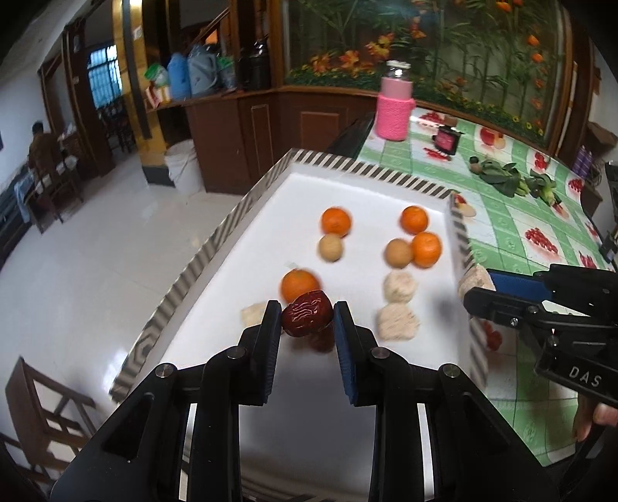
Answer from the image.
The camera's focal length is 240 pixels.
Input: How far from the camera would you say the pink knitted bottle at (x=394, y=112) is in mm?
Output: 419
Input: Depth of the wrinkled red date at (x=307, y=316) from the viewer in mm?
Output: 113
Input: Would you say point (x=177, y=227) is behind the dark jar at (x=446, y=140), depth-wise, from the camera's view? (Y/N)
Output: Y
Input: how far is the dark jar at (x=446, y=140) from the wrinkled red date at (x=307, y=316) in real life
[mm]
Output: 528
